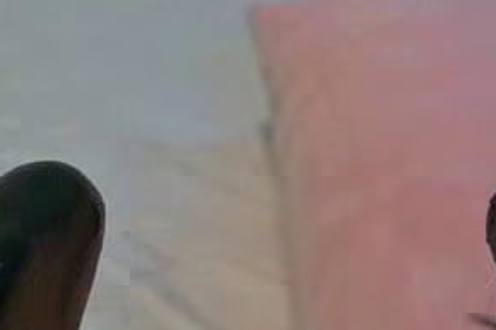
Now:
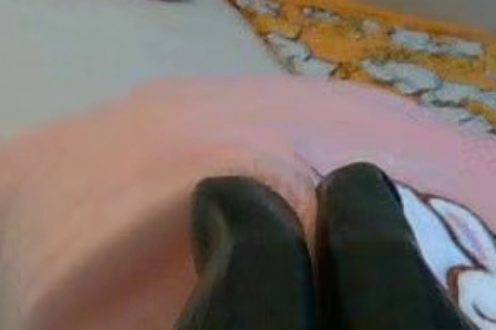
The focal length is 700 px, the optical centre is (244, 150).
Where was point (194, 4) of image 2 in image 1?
out of view
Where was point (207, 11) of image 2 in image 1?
out of view
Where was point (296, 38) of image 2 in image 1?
out of view
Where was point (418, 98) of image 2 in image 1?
out of view
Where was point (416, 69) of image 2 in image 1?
out of view
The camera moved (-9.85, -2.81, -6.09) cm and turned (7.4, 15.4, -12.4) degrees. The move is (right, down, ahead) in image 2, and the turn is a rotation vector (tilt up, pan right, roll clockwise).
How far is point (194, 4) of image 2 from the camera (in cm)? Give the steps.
In image 1: out of view, so can't triangulate
Depth by eye ≈ 117.1 cm
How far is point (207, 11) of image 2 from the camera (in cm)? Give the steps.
In image 1: out of view, so can't triangulate
Depth by eye ≈ 116.7 cm
